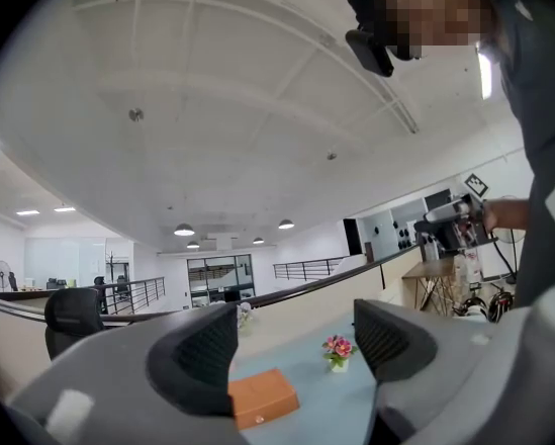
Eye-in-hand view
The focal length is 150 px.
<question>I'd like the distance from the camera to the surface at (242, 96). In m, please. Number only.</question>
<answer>1.927</answer>
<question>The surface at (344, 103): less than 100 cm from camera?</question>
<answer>no</answer>
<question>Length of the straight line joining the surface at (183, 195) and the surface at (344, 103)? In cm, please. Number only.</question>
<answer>445.9</answer>
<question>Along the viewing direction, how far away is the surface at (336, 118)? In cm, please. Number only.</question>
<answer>255.7</answer>
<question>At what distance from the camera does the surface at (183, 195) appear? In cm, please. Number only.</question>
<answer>401.6</answer>
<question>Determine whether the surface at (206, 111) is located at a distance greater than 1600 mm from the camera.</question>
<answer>yes</answer>
